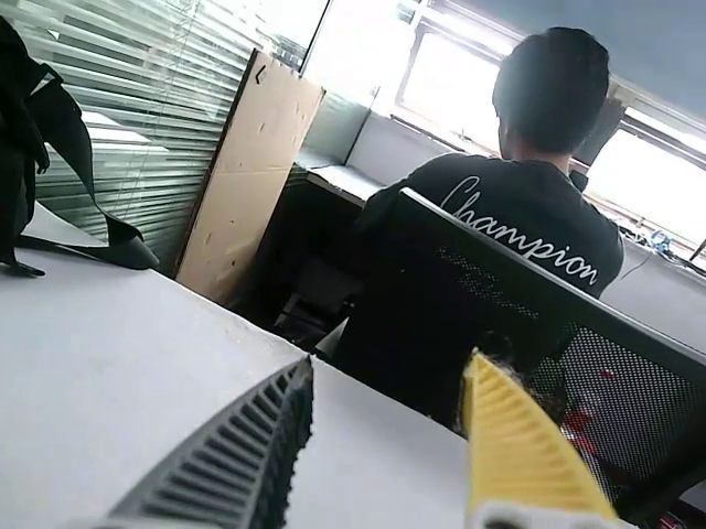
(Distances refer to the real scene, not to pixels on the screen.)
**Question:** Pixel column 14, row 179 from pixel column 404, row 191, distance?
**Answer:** About 373 mm, straight-line.

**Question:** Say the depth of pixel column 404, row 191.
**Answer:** That's 540 mm.

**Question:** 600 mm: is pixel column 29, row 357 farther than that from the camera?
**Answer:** Nope.

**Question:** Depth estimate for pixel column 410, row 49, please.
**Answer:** Approximately 2449 mm.

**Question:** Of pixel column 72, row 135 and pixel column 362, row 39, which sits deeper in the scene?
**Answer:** That would be pixel column 362, row 39.

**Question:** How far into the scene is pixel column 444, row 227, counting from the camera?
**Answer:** Depth: 505 mm.

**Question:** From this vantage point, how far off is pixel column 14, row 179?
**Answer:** 452 mm or so.

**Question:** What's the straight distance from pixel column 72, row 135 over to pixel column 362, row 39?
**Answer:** About 1398 mm apart.

